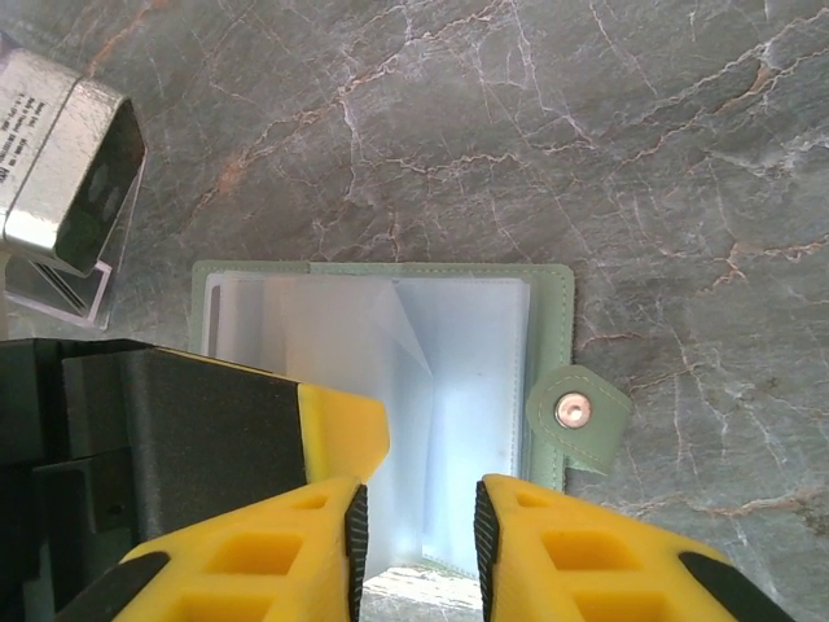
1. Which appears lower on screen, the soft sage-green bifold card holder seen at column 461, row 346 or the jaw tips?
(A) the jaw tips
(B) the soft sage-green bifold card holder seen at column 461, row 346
(A) the jaw tips
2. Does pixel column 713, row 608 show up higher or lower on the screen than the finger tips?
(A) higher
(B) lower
(B) lower
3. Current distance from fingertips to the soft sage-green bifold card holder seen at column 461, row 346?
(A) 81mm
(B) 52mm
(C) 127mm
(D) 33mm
(A) 81mm
